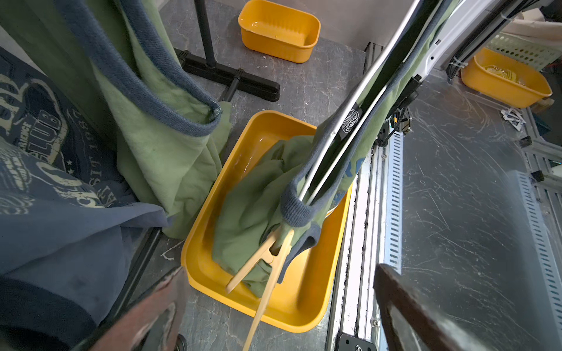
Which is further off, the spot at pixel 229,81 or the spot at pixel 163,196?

The spot at pixel 229,81 is more distant.

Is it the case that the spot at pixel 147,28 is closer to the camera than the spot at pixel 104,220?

yes

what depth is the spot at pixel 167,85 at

Approximately 0.159 m.

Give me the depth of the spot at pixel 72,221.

0.130 m or so.

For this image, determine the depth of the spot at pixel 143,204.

Maybe 0.206 m.

